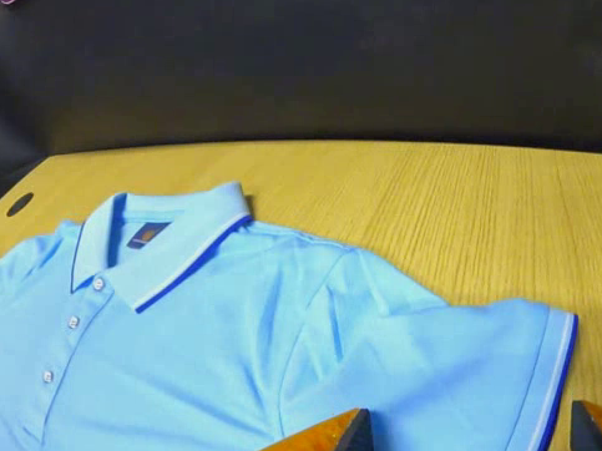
Q1. Range to the shirt located at <200, 338>? Round it.
A1. 22 centimeters, roughly.

Q2. Is it pixel <415, 383> or pixel <557, 99> that's farther from the camera?
A2. Pixel <557, 99> lies farther out.

Q3. For the log: distance between the shirt located at <200, 338> and pixel <288, 158>? Round it.
A3. Roughly 21 centimeters in a straight line.

Q4. Estimate depth: pixel <298, 97>. Round it.
A4. The depth is 35 centimeters.

Q5. Could you work out the distance between pixel <390, 92> and pixel <557, 99>? Round it.
A5. Around 14 centimeters.

Q6. Checking: how far is pixel <288, 158> from my camera right now? Round it.
A6. Looks like 37 centimeters.

Q7. I need to know: is pixel <387, 426> over 23 centimeters from the camera? Answer yes or no.
A7. no

